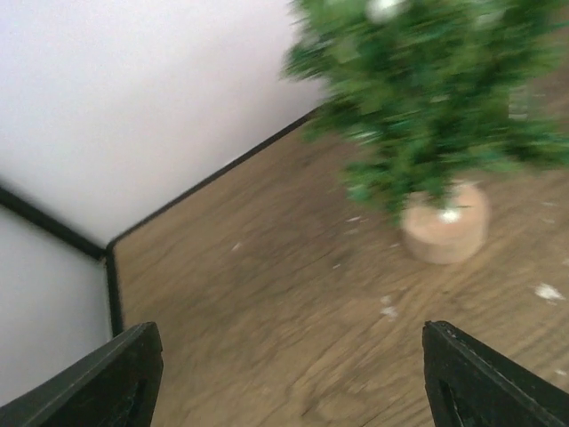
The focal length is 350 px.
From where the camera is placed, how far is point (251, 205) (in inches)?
22.70

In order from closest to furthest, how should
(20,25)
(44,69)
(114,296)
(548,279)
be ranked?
(548,279)
(20,25)
(44,69)
(114,296)

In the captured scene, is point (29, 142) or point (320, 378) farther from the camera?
point (29, 142)

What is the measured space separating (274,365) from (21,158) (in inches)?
18.87

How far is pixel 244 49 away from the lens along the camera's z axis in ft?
1.81

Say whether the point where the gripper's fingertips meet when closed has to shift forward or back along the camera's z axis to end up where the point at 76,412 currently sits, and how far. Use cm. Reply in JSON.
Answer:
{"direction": "back", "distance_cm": 3.5}

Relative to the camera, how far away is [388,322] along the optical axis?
0.40 meters

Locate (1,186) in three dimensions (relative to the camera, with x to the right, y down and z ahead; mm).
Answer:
(-437, -46, 525)

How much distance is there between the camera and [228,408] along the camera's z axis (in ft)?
1.35

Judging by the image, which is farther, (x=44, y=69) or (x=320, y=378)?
(x=44, y=69)

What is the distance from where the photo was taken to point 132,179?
24.49 inches

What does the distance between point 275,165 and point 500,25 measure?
0.44 m

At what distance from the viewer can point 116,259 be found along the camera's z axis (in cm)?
62.8

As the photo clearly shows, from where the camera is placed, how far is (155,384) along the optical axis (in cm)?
9.4

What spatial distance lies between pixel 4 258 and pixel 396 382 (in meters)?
0.55

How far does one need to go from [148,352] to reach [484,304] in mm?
381

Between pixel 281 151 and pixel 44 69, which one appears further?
pixel 281 151

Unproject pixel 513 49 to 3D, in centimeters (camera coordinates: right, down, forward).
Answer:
(12.6, -9.4, 19.3)

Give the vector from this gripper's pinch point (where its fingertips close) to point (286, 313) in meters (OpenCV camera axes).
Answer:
(-0.002, 0.091, 0.355)

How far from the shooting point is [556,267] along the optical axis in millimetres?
366

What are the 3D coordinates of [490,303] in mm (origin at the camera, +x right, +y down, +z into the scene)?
(217, 94, 371)

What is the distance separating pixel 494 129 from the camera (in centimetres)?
22.0

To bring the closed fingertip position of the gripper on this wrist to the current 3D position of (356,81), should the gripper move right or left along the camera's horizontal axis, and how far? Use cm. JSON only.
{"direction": "right", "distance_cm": 3.8}

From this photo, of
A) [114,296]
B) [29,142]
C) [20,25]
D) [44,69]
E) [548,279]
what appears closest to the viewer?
[548,279]

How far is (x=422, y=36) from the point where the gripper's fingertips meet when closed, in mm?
154

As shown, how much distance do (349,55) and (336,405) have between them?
34.4 centimetres

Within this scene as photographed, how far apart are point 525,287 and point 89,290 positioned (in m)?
0.66
